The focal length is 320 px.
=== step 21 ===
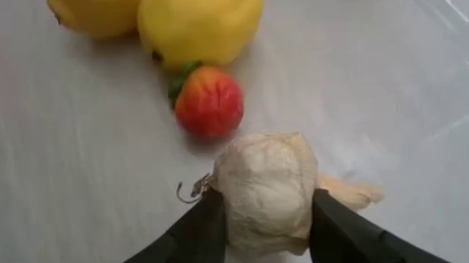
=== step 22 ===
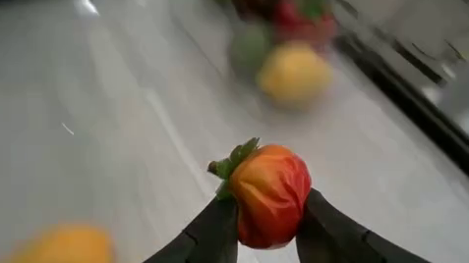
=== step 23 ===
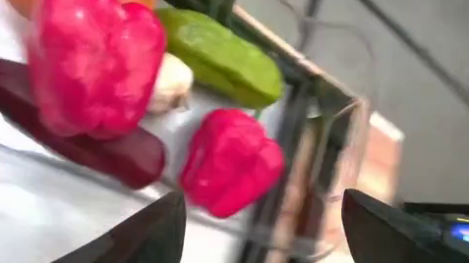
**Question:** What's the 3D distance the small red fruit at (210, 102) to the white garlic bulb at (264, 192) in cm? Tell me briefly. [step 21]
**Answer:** Close to 5.7 centimetres.

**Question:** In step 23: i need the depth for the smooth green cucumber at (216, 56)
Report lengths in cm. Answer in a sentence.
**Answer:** It's roughly 24.8 centimetres from the lens.

